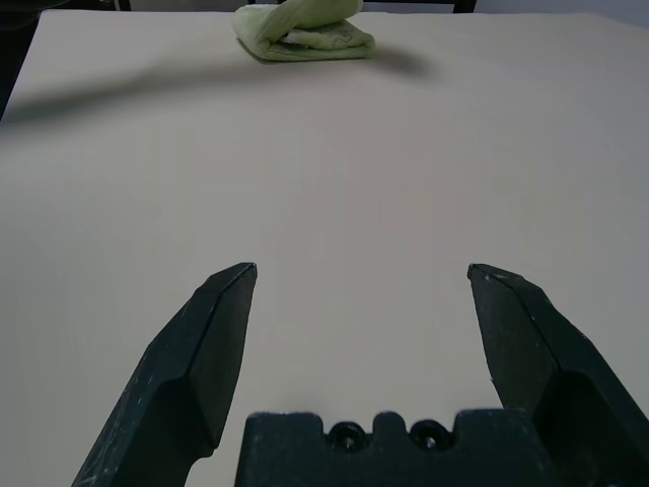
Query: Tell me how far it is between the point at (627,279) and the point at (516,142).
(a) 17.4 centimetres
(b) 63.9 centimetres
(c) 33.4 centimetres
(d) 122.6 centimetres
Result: (a)
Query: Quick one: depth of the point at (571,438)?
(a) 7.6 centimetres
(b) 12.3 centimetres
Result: (a)
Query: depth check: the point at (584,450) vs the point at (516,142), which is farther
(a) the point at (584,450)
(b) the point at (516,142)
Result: (b)
